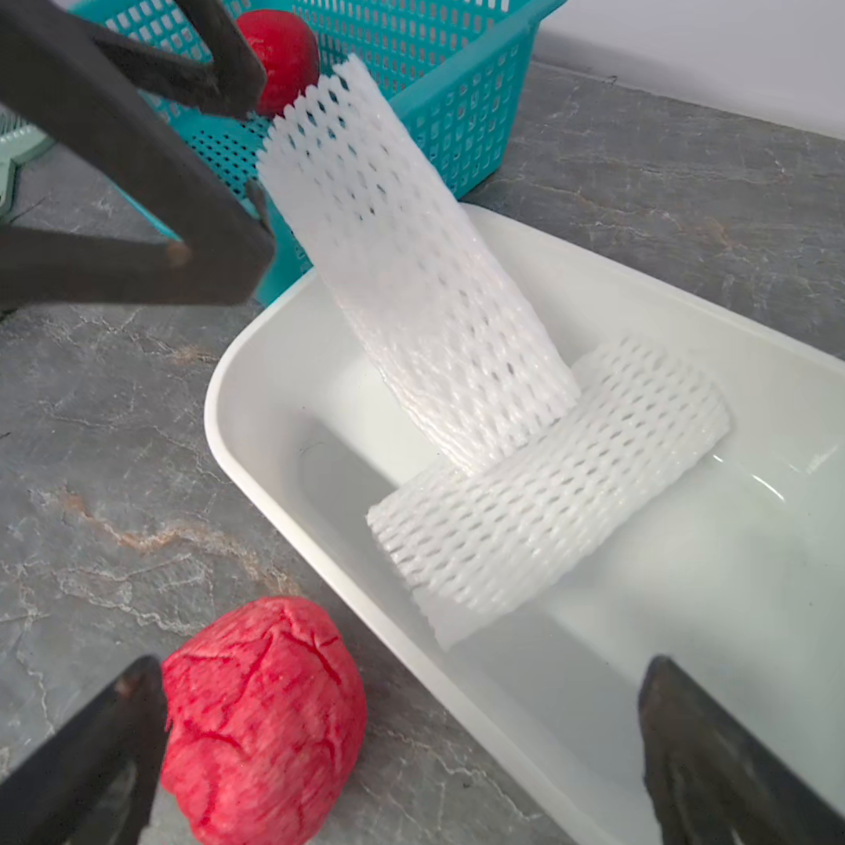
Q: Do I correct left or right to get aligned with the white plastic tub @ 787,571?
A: Right
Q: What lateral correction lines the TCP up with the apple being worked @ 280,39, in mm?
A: 90 millimetres left
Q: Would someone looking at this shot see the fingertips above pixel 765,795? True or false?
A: True
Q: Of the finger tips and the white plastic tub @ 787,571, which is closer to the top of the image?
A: The white plastic tub @ 787,571
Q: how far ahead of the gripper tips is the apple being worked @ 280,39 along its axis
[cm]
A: 39.3 centimetres
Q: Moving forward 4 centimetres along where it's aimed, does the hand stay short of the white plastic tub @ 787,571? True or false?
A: True
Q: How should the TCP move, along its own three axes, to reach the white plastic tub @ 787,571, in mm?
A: 146 millimetres right, 58 millimetres down and 88 millimetres forward
